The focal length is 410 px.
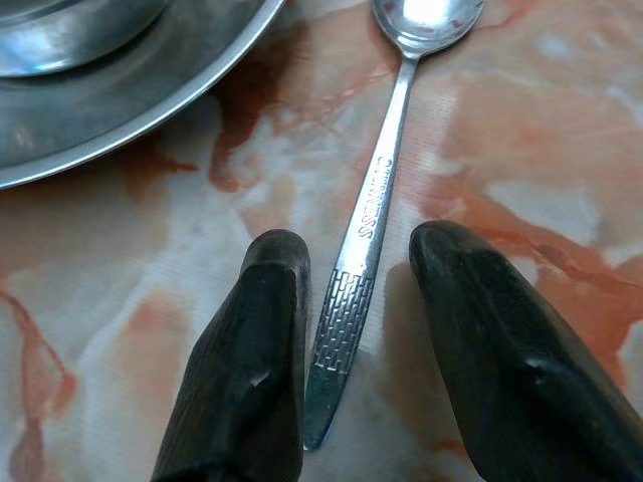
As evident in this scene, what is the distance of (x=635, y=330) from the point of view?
0.342ft

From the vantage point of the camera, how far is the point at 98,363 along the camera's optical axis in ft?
0.345

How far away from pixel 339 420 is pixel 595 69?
13.6cm

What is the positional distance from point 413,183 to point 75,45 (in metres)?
0.109

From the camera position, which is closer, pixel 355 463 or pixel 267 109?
pixel 355 463

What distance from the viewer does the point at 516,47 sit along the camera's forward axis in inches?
5.37

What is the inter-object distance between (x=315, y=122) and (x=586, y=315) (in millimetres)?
95

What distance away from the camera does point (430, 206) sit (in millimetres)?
119

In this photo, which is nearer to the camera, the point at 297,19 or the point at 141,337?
the point at 141,337

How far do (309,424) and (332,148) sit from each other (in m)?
0.078

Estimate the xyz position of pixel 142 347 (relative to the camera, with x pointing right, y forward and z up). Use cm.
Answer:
(-4.6, 10.6, -3.0)

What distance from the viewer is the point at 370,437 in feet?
0.311

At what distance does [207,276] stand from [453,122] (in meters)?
0.088

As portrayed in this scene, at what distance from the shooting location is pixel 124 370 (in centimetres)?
10.4

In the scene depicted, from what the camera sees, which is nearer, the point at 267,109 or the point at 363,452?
the point at 363,452

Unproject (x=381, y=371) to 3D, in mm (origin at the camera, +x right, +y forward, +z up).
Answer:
(16, 101, -34)

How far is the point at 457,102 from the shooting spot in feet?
0.424

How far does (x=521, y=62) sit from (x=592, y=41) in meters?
0.027

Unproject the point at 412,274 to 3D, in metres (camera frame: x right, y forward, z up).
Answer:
(0.026, 0.114, -0.011)

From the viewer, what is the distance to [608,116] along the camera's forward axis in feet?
0.409

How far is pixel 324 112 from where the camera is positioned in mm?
130
